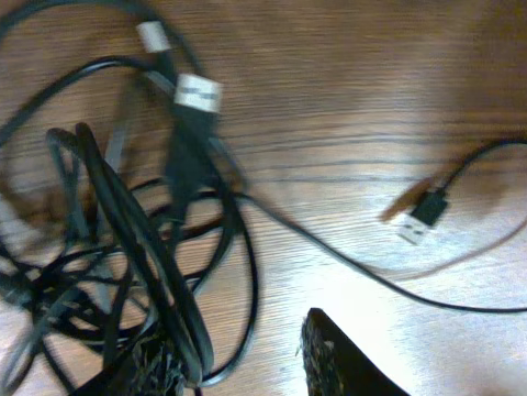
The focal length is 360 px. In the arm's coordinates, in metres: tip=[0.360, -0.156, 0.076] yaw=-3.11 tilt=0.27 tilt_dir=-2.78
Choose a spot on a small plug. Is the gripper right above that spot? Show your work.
Small plug: pixel (423, 218)
Spot straight below the gripper: (207, 207)
Error right in the image ≈ 0.120 m
Error up in the image ≈ -0.016 m
Image right, in the arm's axes = (cos(yaw), sin(yaw)) = (cos(-3.11), sin(-3.11)) = (-1.000, -0.032)
Image up, in the arm's axes = (-sin(yaw), cos(yaw)) = (0.032, -1.000)
Move = error right · image right + error up · image up = 0.120 · (-1.000, -0.032) + (-0.016) · (0.032, -1.000) = (-0.121, 0.012) m
New position = tip + move = (0.360, -0.156) + (-0.121, 0.012) = (0.239, -0.144) m
Length of the move = √((-0.121)² + 0.012²) = 0.122 m
Lined up (within 0.02 m)? 0.122 ≥ 0.02, so no
